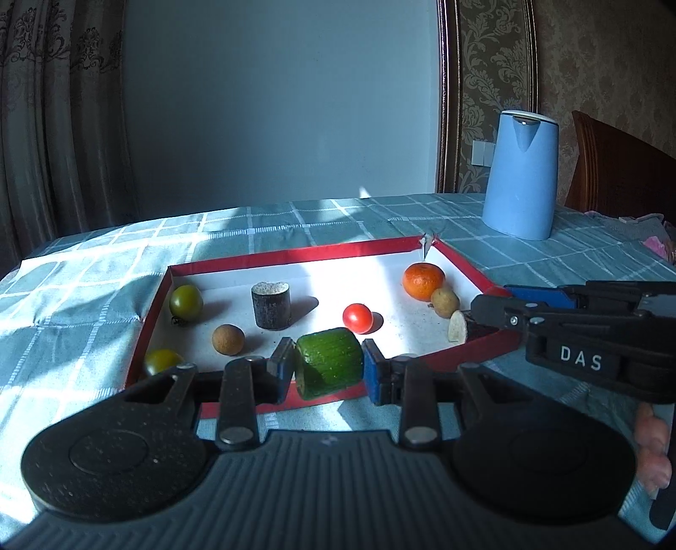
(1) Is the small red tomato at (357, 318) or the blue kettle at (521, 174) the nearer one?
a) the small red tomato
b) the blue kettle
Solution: a
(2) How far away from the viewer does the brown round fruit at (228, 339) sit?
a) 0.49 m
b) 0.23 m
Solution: b
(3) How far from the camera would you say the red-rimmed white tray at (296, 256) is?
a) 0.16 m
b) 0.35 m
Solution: b
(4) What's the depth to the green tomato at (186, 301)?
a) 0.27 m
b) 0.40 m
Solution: a
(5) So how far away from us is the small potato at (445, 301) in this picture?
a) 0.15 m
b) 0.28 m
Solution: b
